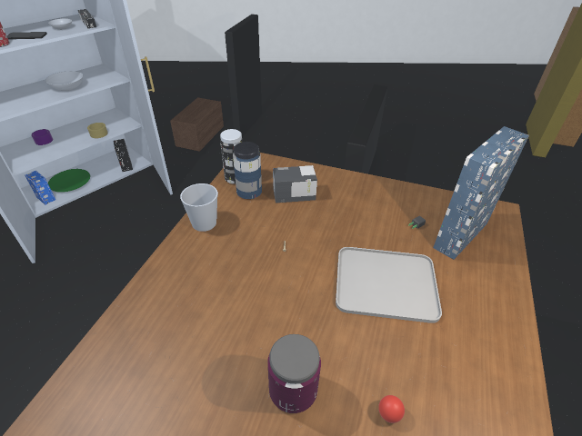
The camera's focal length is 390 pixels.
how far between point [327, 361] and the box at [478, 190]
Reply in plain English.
Around 463 millimeters.
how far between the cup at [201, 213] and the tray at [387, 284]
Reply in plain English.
Around 470 millimeters.
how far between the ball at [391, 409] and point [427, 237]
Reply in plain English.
Around 482 millimeters.
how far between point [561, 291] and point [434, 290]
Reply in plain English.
Around 1330 millimeters.
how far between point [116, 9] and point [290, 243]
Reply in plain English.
Around 1533 millimeters.
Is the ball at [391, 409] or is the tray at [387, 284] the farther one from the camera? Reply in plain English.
The tray is further away.
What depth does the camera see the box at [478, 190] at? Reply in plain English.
811 millimeters, roughly.
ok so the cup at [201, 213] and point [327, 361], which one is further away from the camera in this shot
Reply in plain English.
The cup at [201, 213] is farther.
